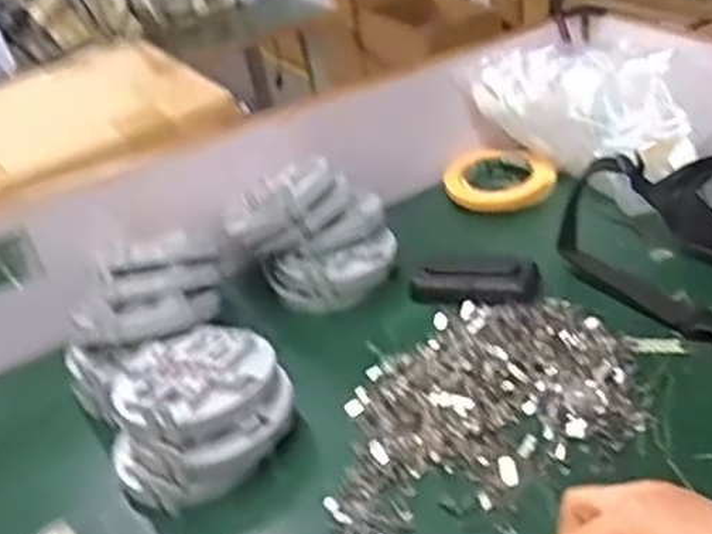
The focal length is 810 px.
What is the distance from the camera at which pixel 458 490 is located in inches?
20.31

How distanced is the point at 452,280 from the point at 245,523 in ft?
0.81

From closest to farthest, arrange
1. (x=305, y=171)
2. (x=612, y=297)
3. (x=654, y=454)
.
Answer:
(x=654, y=454) < (x=612, y=297) < (x=305, y=171)

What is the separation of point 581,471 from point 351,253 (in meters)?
0.28

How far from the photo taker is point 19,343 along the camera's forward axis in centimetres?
71.9

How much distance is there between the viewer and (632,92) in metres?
0.70

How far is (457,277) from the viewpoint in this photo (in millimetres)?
676

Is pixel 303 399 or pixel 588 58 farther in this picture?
pixel 588 58

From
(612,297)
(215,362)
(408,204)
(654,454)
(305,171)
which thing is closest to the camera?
(654,454)

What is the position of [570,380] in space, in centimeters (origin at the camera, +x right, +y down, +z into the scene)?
(15.3, 8.0, 56.6)

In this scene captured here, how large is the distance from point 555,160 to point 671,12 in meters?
1.16

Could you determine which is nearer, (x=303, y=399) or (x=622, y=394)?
(x=622, y=394)

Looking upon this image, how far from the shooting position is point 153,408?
0.55m

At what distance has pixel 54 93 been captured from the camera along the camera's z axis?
1.06 meters

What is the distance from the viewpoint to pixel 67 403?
2.212 ft

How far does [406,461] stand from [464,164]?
1.252 feet

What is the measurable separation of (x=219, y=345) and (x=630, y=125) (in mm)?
398

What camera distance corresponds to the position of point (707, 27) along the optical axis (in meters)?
1.65

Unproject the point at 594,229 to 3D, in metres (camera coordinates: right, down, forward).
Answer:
(0.223, -0.034, 0.730)

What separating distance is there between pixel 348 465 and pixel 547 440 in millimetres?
132

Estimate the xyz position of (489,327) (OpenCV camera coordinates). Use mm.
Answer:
(102, 44, 605)

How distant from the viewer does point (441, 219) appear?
2.600 ft

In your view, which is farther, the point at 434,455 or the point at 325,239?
the point at 325,239
